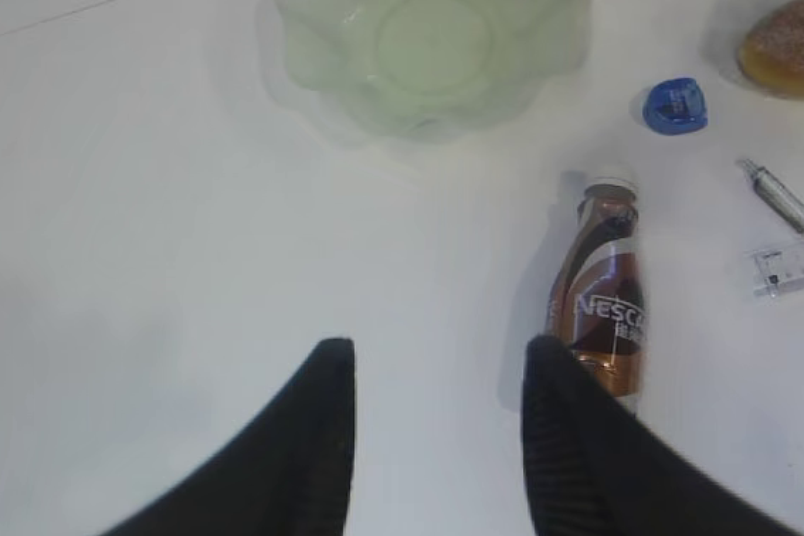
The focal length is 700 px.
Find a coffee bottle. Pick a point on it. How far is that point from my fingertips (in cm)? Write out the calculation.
Where the fingertips would meet: pixel (438, 387), depth ≈ 12.0 cm
Coffee bottle: pixel (596, 312), depth ≈ 39.9 cm
Forward = object depth − fingertip depth = 39.9 − 12.0 = 27.9 cm
Right of the fingertips ≈ 9.5 cm
Down from the fingertips ≈ 3.1 cm
Total distance = √(forward² + right² + down²) = √(27.9² + 9.5² + 3.1²) = 29.6 cm
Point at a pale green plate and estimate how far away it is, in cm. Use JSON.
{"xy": [428, 0], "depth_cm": 55.3}
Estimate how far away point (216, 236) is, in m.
0.498
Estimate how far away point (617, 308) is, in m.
0.400
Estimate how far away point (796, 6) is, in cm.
47.5
